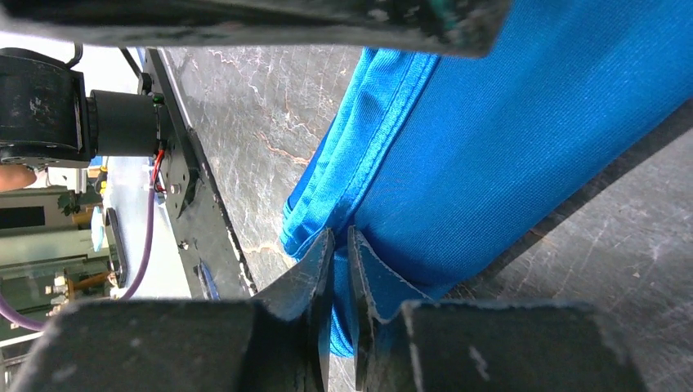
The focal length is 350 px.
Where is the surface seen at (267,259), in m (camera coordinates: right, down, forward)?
(-0.049, 0.040, 0.227)

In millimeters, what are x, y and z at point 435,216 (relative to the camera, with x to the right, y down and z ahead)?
(30, 6, 116)

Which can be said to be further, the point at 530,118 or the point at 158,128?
the point at 158,128

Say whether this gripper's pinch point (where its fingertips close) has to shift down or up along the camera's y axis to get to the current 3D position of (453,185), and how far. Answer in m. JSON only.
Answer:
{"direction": "up", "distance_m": 0.020}

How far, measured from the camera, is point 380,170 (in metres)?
0.13

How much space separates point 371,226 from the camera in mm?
137

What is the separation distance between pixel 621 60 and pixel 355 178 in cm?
8.7

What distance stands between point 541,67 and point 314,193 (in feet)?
0.32

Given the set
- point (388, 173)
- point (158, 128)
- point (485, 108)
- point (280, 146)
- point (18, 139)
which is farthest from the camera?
point (158, 128)

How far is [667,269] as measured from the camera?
80mm

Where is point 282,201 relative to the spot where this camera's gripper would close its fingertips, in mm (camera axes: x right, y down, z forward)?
(-35, -14, 59)

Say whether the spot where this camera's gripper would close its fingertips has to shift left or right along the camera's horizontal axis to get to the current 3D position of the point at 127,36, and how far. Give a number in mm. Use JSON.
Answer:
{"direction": "left", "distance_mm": 32}

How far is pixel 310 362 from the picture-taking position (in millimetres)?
70

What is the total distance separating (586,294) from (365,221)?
7.5 cm

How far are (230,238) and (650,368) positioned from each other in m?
0.25

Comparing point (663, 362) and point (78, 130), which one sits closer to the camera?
point (663, 362)

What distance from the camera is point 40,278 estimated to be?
4.53 m

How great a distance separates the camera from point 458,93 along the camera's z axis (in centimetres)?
10.6

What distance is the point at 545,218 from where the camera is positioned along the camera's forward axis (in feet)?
0.33

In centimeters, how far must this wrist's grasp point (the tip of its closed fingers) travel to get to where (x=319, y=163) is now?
3.3

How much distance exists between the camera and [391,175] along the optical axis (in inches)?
5.05

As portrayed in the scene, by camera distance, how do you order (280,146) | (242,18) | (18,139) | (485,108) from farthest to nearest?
(18,139)
(280,146)
(485,108)
(242,18)

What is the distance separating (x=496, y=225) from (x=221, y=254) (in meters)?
0.23

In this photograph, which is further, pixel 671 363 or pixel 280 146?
pixel 280 146

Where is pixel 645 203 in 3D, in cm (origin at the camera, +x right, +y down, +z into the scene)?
(7.1, 0.2, 8.2)

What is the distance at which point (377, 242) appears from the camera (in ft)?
0.44

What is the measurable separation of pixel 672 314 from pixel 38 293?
590.8 centimetres
